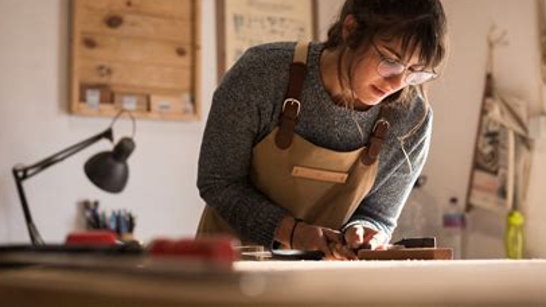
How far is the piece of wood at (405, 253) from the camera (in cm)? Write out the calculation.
Edge pixels: (357, 253), (452, 253)
Real span: about 12.5 cm
Span in pixels = 452 - 357 = 95 px
Focal length: about 840 px
Depth = focal length * real span / span in pixels = 840 * 12.5 / 95 = 110.5 cm
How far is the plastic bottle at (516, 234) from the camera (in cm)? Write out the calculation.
Edge pixels: (515, 210), (514, 259)
Real span: about 16.9 cm
Span in pixels = sqrt((515 - 514)^2 + (259 - 210)^2) = 49 px
Depth = focal length * real span / span in pixels = 840 * 16.9 / 49 = 289.7 cm
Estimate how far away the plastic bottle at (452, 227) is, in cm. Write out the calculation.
Edge pixels: (454, 196), (454, 258)
Real span: about 22.9 cm
Span in pixels = 258 - 196 = 62 px
Depth = focal length * real span / span in pixels = 840 * 22.9 / 62 = 310.3 cm
